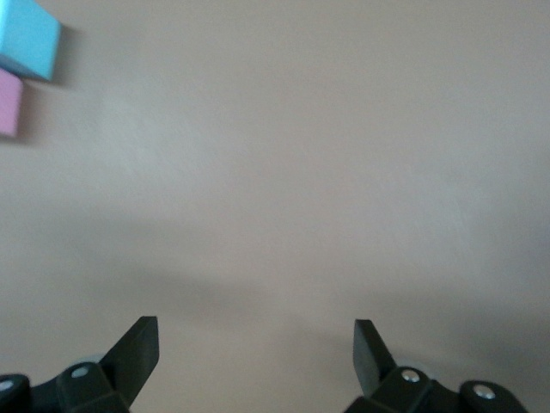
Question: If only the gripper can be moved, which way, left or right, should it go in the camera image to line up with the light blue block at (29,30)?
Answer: Left.

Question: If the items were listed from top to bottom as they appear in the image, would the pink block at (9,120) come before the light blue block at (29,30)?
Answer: No.

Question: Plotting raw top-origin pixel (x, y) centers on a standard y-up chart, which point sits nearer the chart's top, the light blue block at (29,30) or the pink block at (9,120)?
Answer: The pink block.

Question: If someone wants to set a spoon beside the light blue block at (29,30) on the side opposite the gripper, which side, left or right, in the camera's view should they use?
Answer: Left.

